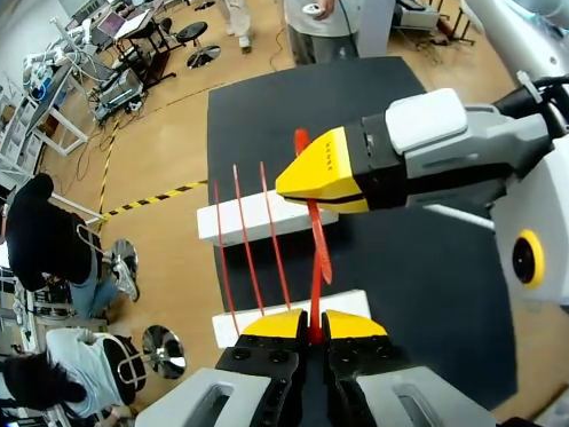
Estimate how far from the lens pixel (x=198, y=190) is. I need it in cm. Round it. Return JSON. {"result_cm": 152}
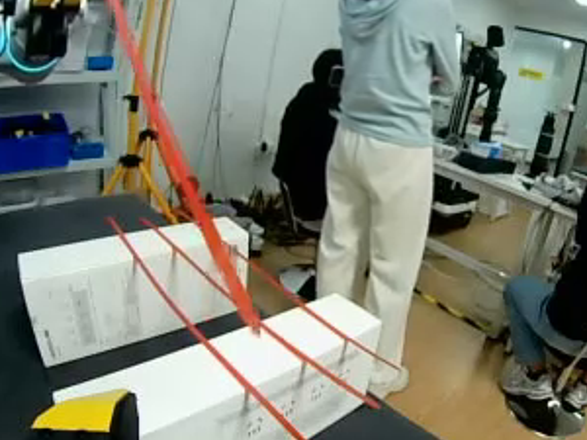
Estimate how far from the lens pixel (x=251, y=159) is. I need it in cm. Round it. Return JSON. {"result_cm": 306}
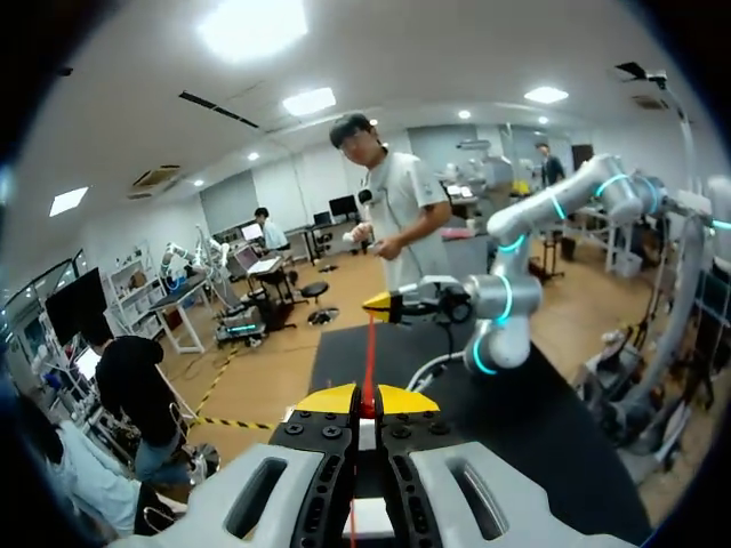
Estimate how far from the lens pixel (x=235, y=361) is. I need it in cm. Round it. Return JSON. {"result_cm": 216}
